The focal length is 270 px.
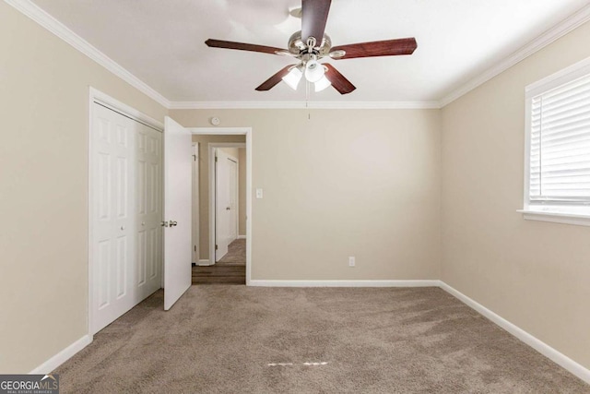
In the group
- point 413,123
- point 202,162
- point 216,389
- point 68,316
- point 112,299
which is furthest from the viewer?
point 202,162

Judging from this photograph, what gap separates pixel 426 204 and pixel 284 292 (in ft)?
6.94

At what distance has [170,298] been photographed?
285 cm

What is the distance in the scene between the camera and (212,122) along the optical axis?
3523mm

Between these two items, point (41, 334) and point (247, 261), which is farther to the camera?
point (247, 261)

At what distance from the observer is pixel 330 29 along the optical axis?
194 cm

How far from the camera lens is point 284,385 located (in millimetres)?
1709

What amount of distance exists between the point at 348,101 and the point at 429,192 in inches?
60.8

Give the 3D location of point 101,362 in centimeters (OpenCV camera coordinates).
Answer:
(-137, 117, 194)

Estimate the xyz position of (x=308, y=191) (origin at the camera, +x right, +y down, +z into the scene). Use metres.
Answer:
(0.17, -0.07, 3.53)

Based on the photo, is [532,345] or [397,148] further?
[397,148]

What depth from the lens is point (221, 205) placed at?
16.7 feet

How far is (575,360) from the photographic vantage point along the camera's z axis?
71.5 inches

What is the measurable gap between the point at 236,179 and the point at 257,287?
3.99 metres

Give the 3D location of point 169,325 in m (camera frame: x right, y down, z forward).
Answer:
(-1.15, 1.17, 2.50)

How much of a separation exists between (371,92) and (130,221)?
2.98 meters

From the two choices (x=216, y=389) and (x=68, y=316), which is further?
(x=68, y=316)

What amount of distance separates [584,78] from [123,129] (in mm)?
3670

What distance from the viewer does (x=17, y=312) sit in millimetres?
1626

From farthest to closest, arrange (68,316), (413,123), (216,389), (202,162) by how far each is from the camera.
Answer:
(202,162), (413,123), (68,316), (216,389)

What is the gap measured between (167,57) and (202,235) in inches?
118

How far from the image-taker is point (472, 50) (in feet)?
7.25

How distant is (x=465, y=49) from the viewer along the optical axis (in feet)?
7.21
